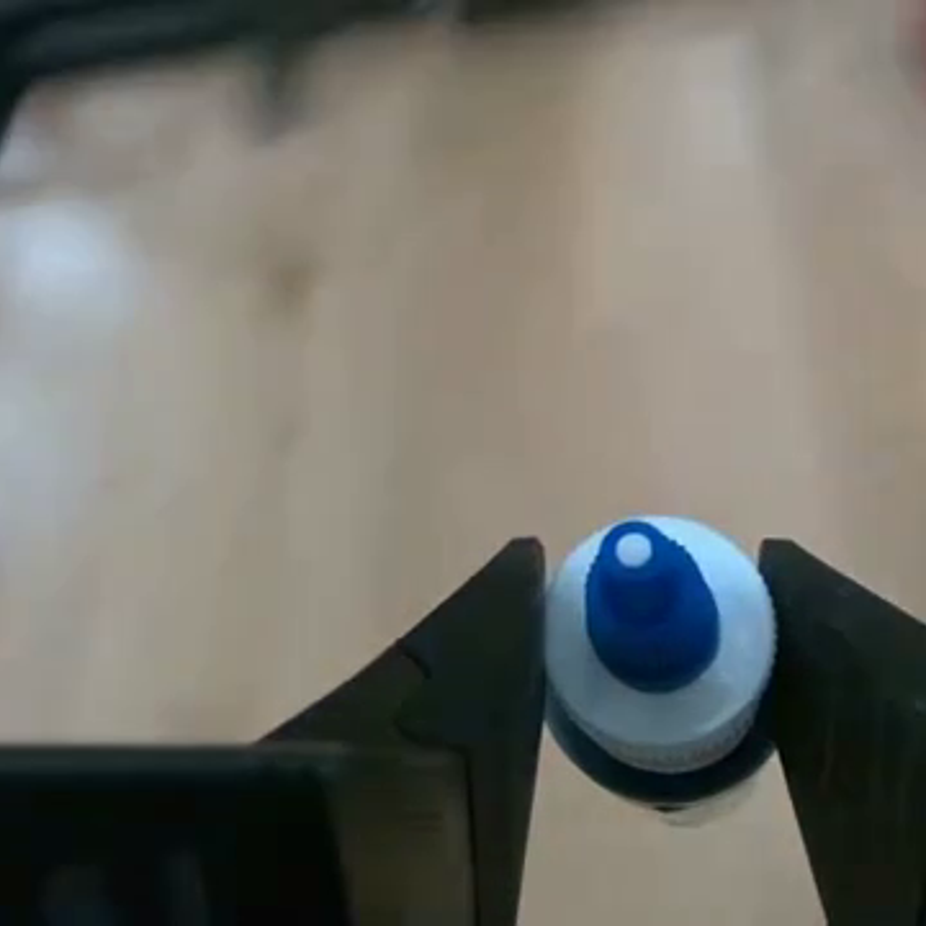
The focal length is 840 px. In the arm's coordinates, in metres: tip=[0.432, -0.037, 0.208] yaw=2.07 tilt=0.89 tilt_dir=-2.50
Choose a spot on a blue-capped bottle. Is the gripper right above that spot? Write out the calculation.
Blue-capped bottle: at (659, 626)
Where the gripper would land: (642, 604)
Gap right in the picture ≈ 0.004 m
Gap up in the picture ≈ -0.012 m
Picture right, in the arm's axes = (cos(yaw), sin(yaw)) = (cos(2.07), sin(2.07)) = (-0.479, 0.878)
Picture up, in the arm's axes = (-sin(yaw), cos(yaw)) = (-0.878, -0.479)
Move = gap right × picture right + gap up × picture up = 0.004 × (-0.479, 0.878) + (-0.012) × (-0.878, -0.479) = (0.009, 0.009) m
New position = tip + move = (0.432, -0.037) + (0.009, 0.009) = (0.441, -0.028) m
Length of the move = √(0.009² + 0.009²) = 0.013 m
Lined up (within 0.02 m)? 0.013 < 0.02, so yes
